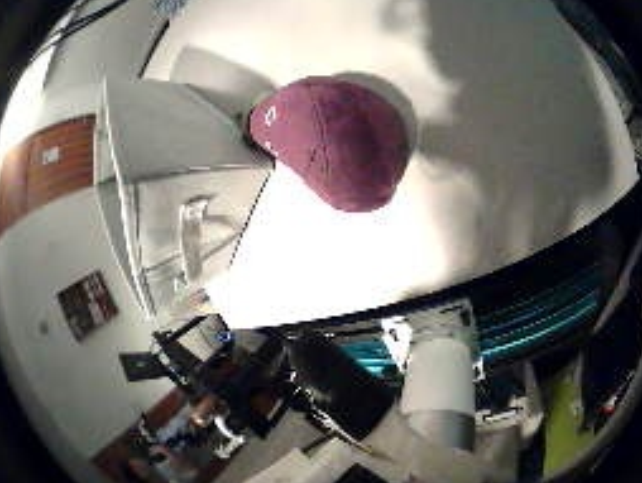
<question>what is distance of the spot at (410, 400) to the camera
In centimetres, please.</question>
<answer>15.8</answer>
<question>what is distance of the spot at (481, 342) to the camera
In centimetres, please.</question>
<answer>20.5</answer>
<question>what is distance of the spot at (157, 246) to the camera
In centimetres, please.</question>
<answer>14.5</answer>
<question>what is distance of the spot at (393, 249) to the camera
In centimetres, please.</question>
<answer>18.6</answer>
